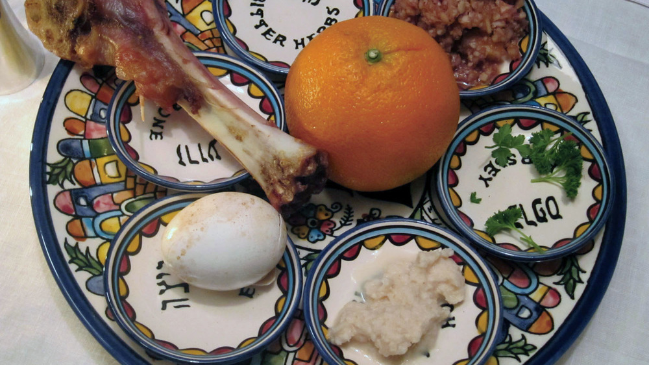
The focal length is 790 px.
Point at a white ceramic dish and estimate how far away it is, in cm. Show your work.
Location: (398, 243)
Edge pixels: (309, 271), (502, 310)
Span in pixels = √((502 − 309)² + (310 − 271)²) = 197 px
Physical span ≈ 9.2 cm
Distance from the camera = focal length × physical span / span in pixels = 790 × 9.2 / 197 = 36.9 cm
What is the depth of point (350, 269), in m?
0.377
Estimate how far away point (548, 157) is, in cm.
40.4
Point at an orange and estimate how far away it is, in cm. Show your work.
Location: (374, 101)
Edge pixels: (313, 39), (433, 163)
Span in pixels = √((433 − 313)² + (163 − 39)²) = 173 px
Physical span ≈ 8.0 cm
Distance from the camera = focal length × physical span / span in pixels = 790 × 8.0 / 173 = 36.5 cm
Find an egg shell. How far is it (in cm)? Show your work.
Location: (224, 241)
Edge pixels: (162, 252), (285, 229)
Span in pixels = √((285 − 162)² + (252 − 229)²) = 125 px
Physical span ≈ 5.6 cm
Distance from the camera = focal length × physical span / span in pixels = 790 × 5.6 / 125 = 35.4 cm
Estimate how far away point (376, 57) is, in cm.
35.4
